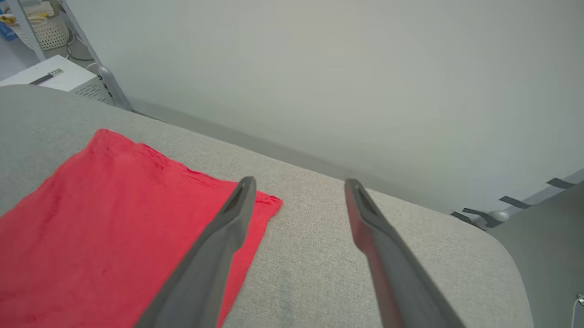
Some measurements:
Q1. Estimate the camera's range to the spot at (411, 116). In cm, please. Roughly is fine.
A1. 42

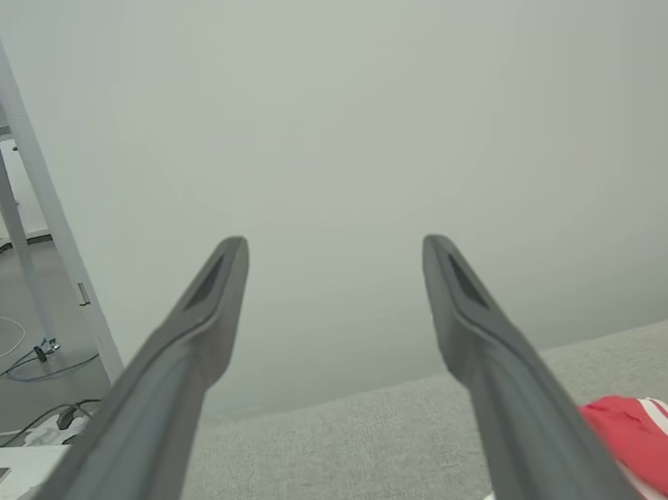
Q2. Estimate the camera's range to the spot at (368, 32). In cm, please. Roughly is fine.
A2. 51

